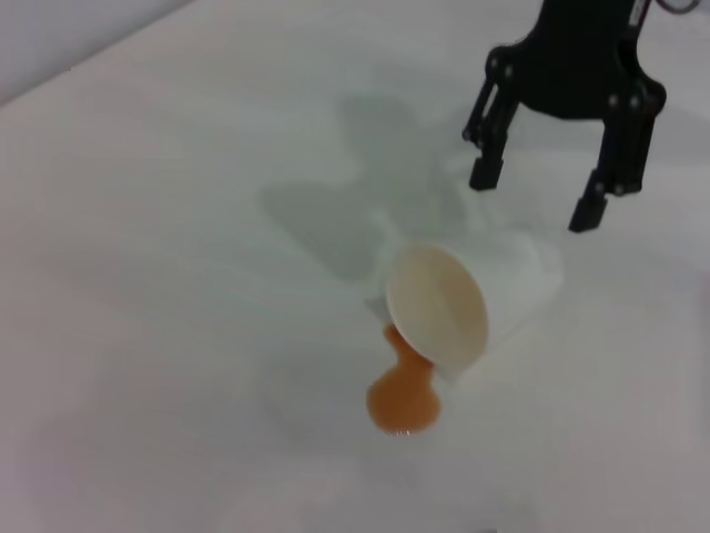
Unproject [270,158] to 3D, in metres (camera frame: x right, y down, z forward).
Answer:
(-0.057, -0.082, 0.499)

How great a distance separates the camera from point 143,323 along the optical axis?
37.2 centimetres

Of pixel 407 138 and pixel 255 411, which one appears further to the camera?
pixel 407 138

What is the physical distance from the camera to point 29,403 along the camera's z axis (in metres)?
0.329

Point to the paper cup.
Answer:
(438,305)

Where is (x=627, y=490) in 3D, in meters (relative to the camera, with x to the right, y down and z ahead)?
(0.134, 0.106, 0.328)

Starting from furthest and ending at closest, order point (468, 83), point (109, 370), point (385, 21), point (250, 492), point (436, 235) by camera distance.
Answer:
point (385, 21) > point (468, 83) > point (436, 235) > point (109, 370) > point (250, 492)

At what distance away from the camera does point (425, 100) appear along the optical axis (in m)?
0.583

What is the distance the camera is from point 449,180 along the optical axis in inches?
19.72

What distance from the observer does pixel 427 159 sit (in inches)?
20.43

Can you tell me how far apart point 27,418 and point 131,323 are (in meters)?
0.071

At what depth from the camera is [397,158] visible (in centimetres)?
51.6

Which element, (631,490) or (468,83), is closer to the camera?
(631,490)

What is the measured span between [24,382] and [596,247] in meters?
0.358

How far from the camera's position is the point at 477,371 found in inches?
14.63

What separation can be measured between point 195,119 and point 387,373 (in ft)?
0.897

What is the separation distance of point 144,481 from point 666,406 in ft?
0.887

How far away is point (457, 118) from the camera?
568 millimetres
